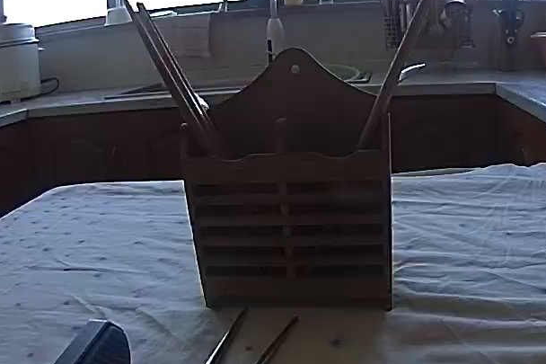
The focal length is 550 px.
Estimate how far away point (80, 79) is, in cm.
189.7
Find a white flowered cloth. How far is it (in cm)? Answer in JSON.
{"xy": [524, 267], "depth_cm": 41.1}
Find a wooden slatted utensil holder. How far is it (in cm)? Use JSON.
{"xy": [288, 204], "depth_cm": 35.5}
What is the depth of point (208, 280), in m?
0.371
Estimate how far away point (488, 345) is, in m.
0.308
